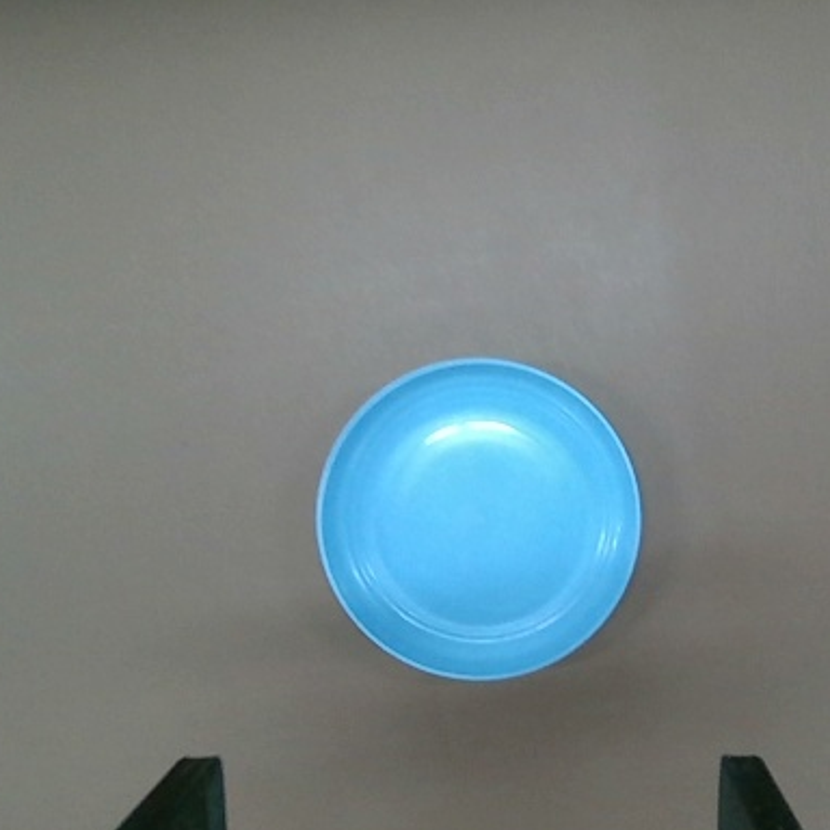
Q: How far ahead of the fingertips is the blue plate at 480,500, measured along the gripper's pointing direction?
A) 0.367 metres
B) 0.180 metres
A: A) 0.367 metres
